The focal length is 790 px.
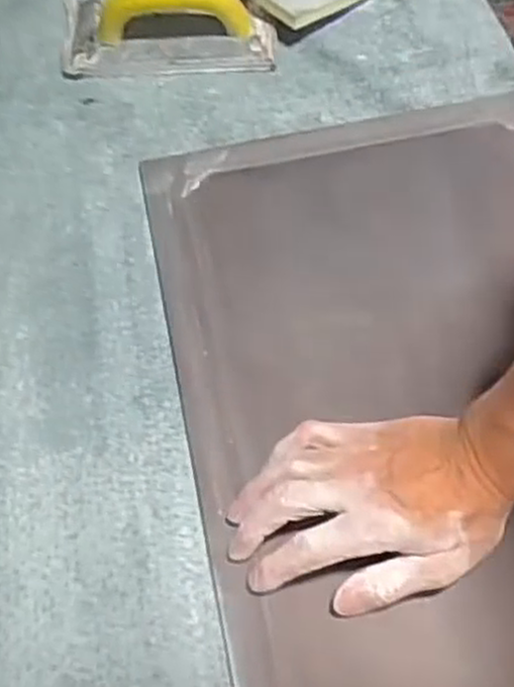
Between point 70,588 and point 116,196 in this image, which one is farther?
point 116,196

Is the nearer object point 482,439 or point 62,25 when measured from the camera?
point 482,439

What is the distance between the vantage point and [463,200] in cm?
63.2

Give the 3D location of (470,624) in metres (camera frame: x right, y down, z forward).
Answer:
(0.128, 0.169, 0.482)

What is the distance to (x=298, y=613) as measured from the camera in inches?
18.99

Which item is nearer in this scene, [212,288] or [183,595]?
[183,595]

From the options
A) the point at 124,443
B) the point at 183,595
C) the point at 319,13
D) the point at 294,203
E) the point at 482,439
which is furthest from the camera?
the point at 319,13

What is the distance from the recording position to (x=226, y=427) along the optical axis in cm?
55.4

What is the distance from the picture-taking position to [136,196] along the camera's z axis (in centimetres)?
64.6

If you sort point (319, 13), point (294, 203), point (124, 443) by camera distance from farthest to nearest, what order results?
point (319, 13) → point (294, 203) → point (124, 443)

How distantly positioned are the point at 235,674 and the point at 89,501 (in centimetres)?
14.6

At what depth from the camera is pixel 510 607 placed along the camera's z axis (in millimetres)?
485

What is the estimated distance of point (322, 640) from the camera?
0.48 m

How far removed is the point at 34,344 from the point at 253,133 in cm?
25.9

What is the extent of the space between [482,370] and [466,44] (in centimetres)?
32.8

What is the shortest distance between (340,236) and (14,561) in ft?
1.10

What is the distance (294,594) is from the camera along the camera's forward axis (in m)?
0.48

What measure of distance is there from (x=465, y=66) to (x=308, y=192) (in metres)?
0.20

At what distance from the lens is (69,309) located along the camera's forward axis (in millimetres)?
600

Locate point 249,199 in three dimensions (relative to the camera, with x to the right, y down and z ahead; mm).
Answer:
(-6, -115, 633)

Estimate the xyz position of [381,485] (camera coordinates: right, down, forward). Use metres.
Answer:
(0.074, 0.084, 0.474)

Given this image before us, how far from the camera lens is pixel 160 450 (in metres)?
0.55

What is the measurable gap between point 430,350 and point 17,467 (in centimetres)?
30.0
